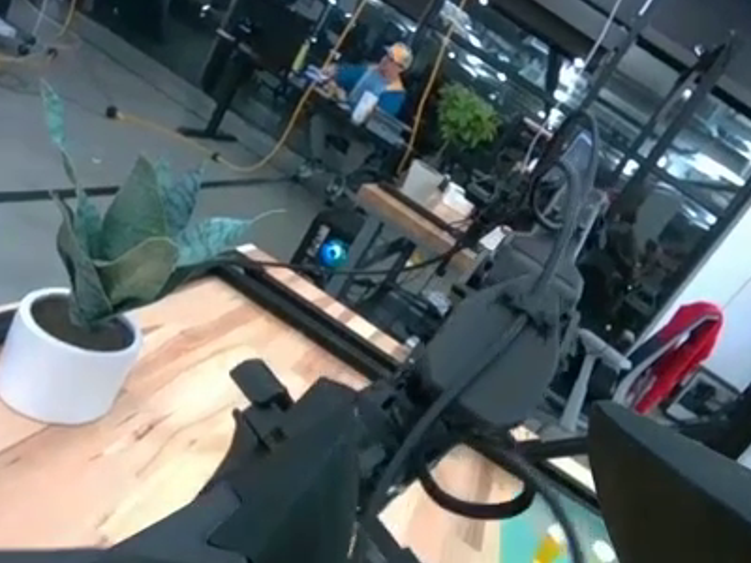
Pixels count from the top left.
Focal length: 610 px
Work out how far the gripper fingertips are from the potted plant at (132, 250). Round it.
39 cm.

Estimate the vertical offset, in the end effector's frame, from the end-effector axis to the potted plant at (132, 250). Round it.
Down by 4 cm.

